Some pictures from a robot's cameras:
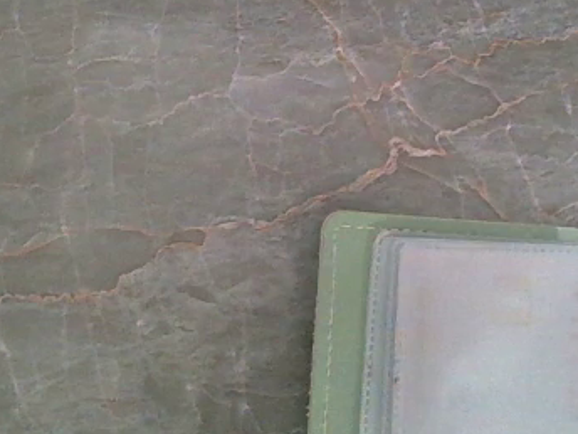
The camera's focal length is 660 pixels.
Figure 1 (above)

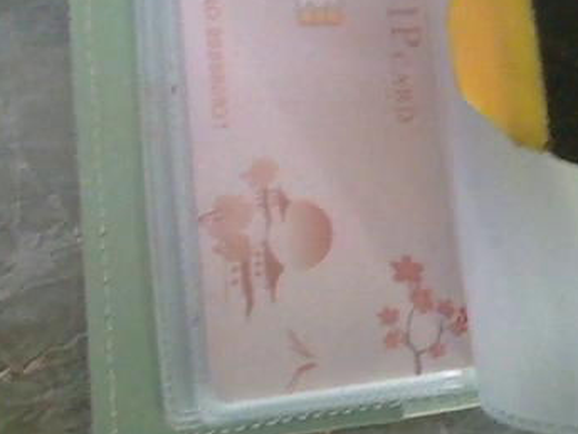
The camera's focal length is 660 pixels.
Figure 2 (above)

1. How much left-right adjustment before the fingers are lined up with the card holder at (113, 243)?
36 mm left.
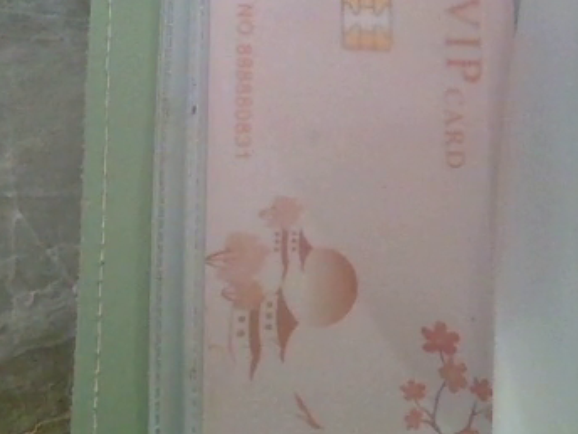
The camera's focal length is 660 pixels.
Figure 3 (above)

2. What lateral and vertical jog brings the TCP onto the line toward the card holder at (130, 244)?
30 mm left and 8 mm up.
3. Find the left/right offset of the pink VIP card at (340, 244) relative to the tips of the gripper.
6 mm right.
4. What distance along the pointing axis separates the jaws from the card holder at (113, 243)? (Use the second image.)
32 mm.
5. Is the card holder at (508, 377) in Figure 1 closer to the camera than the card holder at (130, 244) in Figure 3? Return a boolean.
False
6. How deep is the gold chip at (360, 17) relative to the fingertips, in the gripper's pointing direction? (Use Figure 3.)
45 mm.
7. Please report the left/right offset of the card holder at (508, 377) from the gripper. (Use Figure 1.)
47 mm right.
